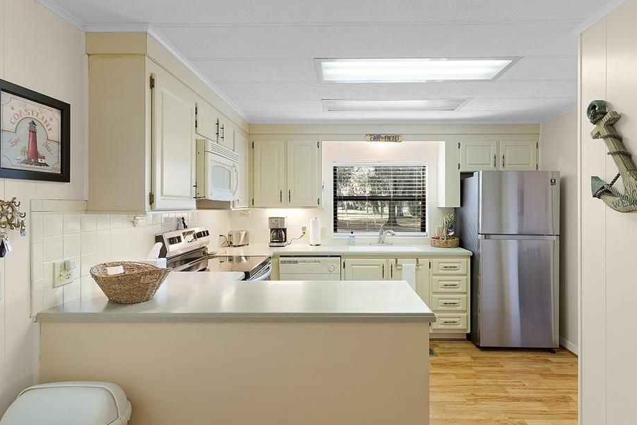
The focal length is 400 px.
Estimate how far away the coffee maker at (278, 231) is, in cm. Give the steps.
Endpoints: (276, 216), (278, 246)
Real span ≈ 34.0 cm
Span in the image = sqrt((278 - 276)^2 + (246 - 216)^2) = 30 px
Distance from the camera = focal length * real span / span in the image = 400 * 34.0 / 30 = 453.3 cm
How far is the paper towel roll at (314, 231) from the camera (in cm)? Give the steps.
Endpoints: (314, 217), (315, 245)
Real span ≈ 32.3 cm
Span in the image = sqrt((315 - 314)^2 + (245 - 217)^2) = 28 px
Distance from the camera = focal length * real span / span in the image = 400 * 32.3 / 28 = 461.4 cm
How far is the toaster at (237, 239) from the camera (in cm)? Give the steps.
Endpoints: (227, 238), (248, 238)
Real span ≈ 24.3 cm
Span in the image = 248 - 227 = 21 px
Distance from the camera = focal length * real span / span in the image = 400 * 24.3 / 21 = 462.9 cm
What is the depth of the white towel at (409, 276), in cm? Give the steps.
Endpoints: (413, 263), (412, 289)
Real span ≈ 26.6 cm
Span in the image = sqrt((413 - 412)^2 + (289 - 263)^2) = 26 px
Distance from the camera = focal length * real span / span in the image = 400 * 26.6 / 26 = 409.2 cm
